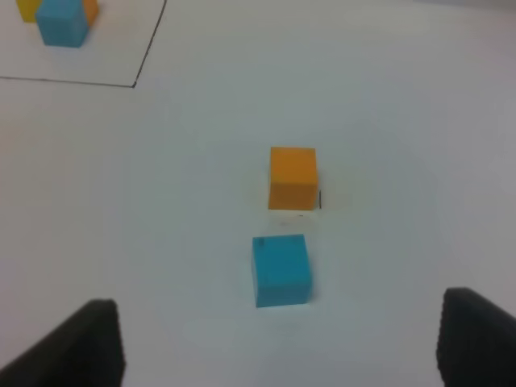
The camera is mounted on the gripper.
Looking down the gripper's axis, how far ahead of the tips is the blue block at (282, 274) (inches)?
8.2 inches.
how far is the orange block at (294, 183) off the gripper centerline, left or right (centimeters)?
2.9 centimeters to the right.
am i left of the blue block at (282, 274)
Yes.
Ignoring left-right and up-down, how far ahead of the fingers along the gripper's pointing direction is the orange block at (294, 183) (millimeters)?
281 millimeters.
